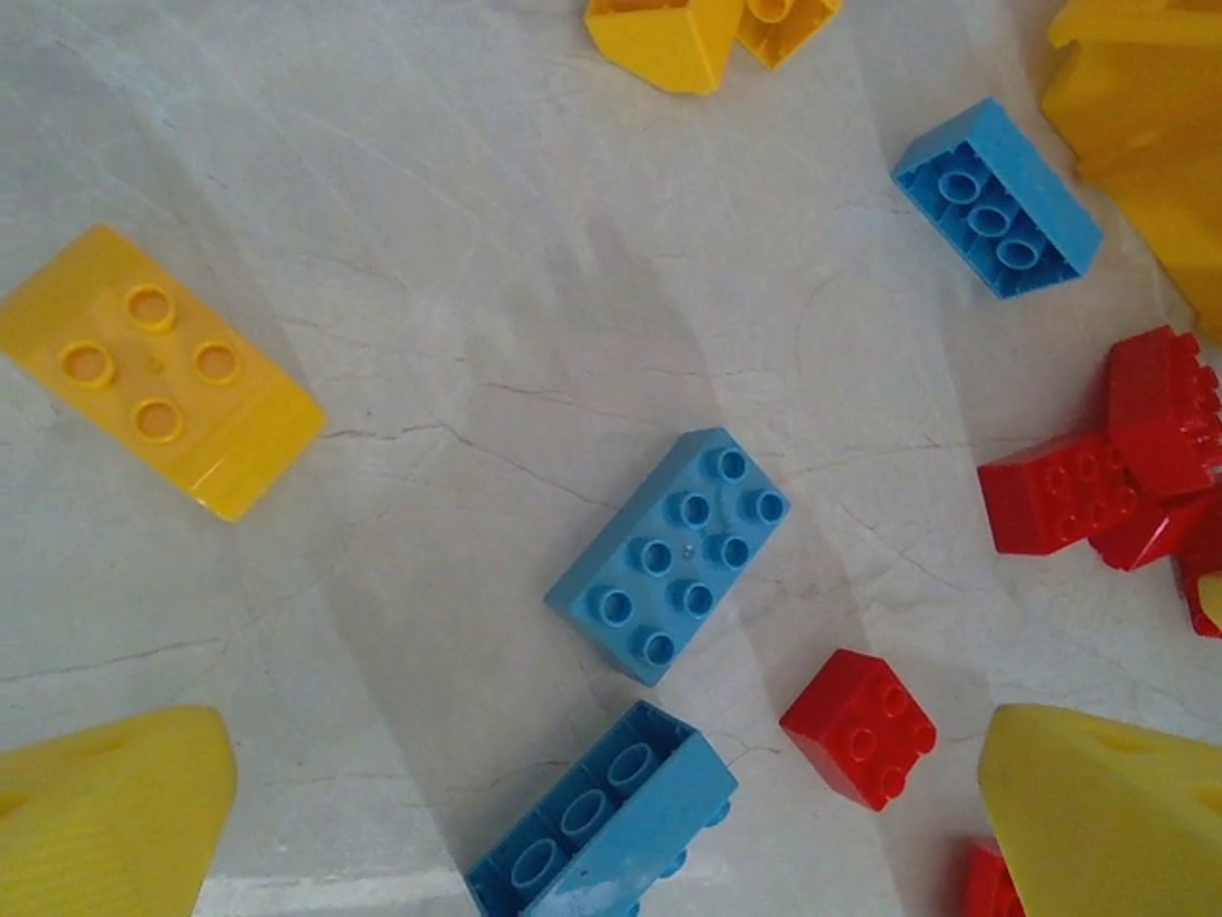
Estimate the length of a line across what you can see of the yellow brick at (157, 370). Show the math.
Actual span ≈ 3.1 cm
Edges: (107, 431), (210, 308)
Span in pixels = sqrt((210 - 107)^2 + (431 - 308)^2) = 160 px
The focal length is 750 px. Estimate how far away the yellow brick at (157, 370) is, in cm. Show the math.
Distance from the camera = focal length * actual span / span in pixels = 750 * 3.1 / 160 = 14.5 cm
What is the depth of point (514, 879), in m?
0.175
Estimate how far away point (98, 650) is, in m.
0.158
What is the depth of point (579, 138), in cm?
20.9
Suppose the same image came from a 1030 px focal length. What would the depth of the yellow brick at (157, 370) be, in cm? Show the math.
Distance from the camera = focal length * actual span / span in pixels = 1030 * 3.1 / 160 = 20.0 cm
